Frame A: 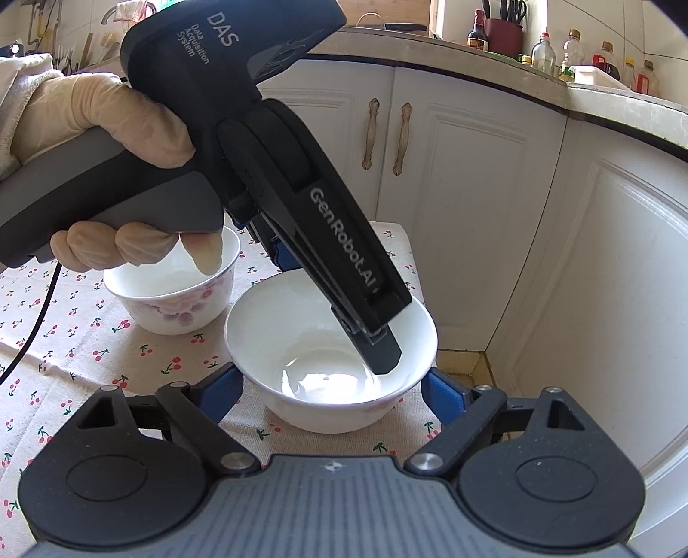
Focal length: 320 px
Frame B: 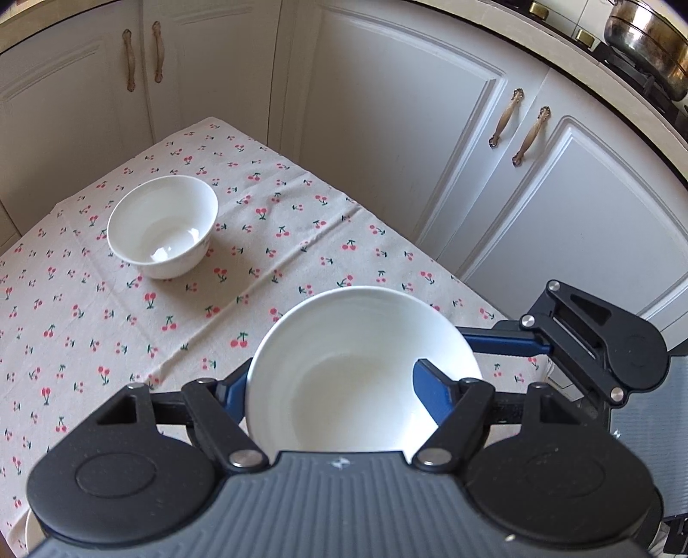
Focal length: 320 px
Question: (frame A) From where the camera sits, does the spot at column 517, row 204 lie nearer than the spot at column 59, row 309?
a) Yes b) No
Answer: b

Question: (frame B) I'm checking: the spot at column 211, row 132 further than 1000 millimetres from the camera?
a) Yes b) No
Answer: b

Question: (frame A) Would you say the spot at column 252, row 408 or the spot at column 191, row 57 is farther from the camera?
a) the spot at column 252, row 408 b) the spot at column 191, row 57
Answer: a

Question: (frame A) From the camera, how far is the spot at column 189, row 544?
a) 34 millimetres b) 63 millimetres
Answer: a

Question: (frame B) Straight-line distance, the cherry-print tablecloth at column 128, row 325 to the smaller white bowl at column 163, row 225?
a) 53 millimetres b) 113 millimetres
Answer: b

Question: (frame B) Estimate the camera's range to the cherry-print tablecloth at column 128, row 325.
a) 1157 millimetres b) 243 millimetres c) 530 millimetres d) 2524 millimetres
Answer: b

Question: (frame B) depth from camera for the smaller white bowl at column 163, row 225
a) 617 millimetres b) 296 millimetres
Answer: b

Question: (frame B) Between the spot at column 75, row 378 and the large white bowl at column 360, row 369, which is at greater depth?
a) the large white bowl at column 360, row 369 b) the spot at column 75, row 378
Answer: b

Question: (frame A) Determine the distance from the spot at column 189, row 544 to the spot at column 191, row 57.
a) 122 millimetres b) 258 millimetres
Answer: a

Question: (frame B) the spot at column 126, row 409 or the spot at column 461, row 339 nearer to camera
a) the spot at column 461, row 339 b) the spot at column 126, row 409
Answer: b

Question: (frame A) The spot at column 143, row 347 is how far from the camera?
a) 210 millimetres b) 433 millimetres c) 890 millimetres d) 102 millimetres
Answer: a

